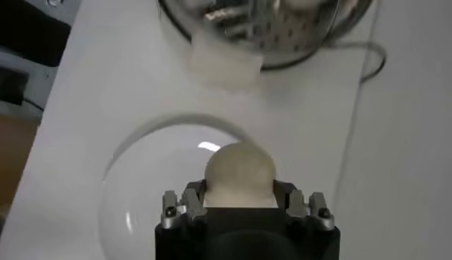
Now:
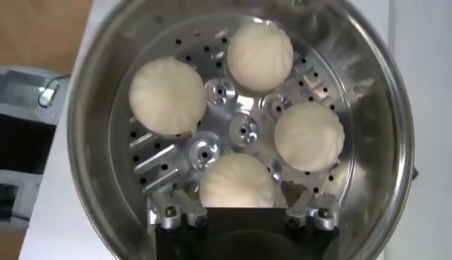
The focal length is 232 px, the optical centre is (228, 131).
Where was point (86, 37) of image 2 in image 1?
out of view
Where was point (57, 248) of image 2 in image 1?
[87, 72]
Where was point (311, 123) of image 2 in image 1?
out of view
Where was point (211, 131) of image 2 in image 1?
out of view
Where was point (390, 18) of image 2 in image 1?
out of view
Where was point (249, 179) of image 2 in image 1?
out of view
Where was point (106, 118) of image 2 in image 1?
out of view
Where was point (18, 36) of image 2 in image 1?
out of view
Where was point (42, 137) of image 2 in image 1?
[53, 31]
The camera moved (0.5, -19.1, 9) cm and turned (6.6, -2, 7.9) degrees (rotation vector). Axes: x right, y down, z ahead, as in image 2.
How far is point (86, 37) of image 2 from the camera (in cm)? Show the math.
Same point in image 1: out of view, so can't triangulate
Depth ≈ 39.1 cm
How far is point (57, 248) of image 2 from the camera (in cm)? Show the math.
Same point in image 1: (87, 72)
Lens distortion: small
Without the rotation = (87, 72) rotated by (-6.6, 2, -7.9) degrees = (95, 119)
Shift in y = 119 − 248 = -129 px
Pixels from centre = 119 − 131 = -12 px
Depth = (focal length × move down − pixels from centre × move ahead) ÷ shift = (232 × (-19.1) − (-12) × 9) ÷ (-129) = (-4431.2 − (-108)) ÷ (-129) = -4323.2 ÷ (-129) = 33.5 cm
